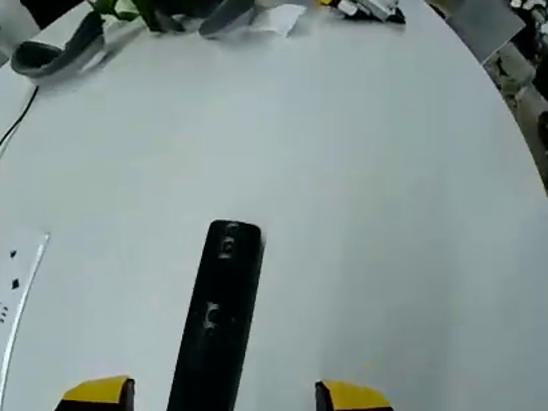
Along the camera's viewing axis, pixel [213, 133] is 0.253 m out.
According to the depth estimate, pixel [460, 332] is 0.169 m from the camera.
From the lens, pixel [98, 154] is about 0.241 m away.
